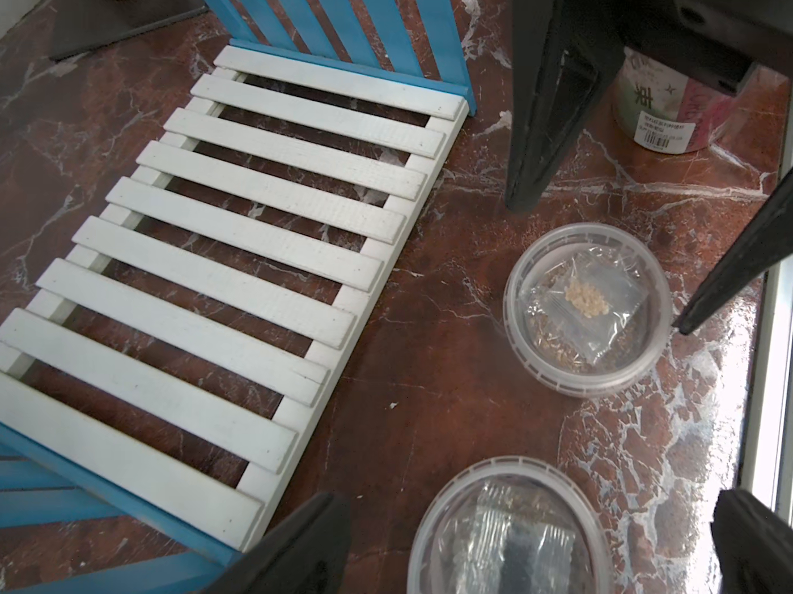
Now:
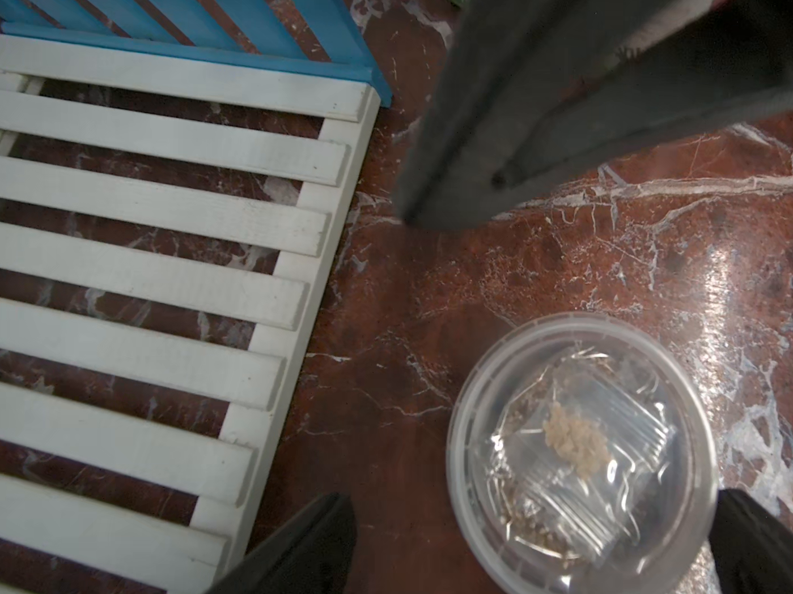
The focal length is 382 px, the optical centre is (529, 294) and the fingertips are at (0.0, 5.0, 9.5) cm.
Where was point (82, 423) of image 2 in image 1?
[244, 284]
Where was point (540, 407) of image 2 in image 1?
[562, 281]
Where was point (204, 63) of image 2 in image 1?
[356, 73]
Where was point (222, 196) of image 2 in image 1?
[356, 156]
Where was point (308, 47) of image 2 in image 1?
[427, 70]
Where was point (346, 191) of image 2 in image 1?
[438, 164]
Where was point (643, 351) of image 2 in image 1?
[633, 248]
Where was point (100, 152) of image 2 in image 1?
[276, 121]
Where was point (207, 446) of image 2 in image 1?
[324, 308]
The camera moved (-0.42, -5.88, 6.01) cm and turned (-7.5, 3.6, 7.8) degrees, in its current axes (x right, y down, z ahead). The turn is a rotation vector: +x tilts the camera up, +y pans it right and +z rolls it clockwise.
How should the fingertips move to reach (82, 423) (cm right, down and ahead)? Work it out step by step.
In image 1: (244, 284)
Lens distortion: small
Without the rotation = (244, 284) rotated by (7.5, -3.6, -7.8) degrees = (201, 275)
Disparity in y = 275 - 423 = -148 px
Pixels from centre = 275 - 294 = -19 px
Depth = (focal length * move down - pixels from centre * move ahead) / disparity = (382 * (-5.88) - (-19) * 6.01) / (-148) = (-2246.16 - (-114.19)) / (-148) = -2131.97 / (-148) = 14.4 cm
Right of the camera ≈ -16.9 cm
Down from the camera ≈ 4.6 cm
Offset = (right, down, depth) - fingertips = (-16.9, 4.6, 14.4) - (0.0, 5.0, 9.5) = (-16.9, -0.4, 4.9) cm
Would the fingertips close on that exact spot? no
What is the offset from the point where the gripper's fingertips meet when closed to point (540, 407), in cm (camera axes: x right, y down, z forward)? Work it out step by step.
In image 1: (562, 281)
Lens distortion: small
Without the rotation = (562, 281) rotated by (7.5, -3.6, -7.8) degrees = (533, 228)
Disparity in y = 228 - 407 = -179 px
Pixels from centre = 228 - 294 = -66 px
Depth = (focal length * move down - pixels from centre * move ahead) / disparity = (382 * (-5.88) - (-66) * 6.01) / (-179) = (-2246.16 - (-396.66)) / (-179) = -1849.5 / (-179) = 10.3 cm
Right of the camera ≈ 0.3 cm
Down from the camera ≈ 2.8 cm
Offset = (right, down, depth) - fingertips = (0.3, 2.8, 10.3) - (0.0, 5.0, 9.5) = (0.3, -2.2, 0.8) cm
Would the fingertips close on that exact spot? no
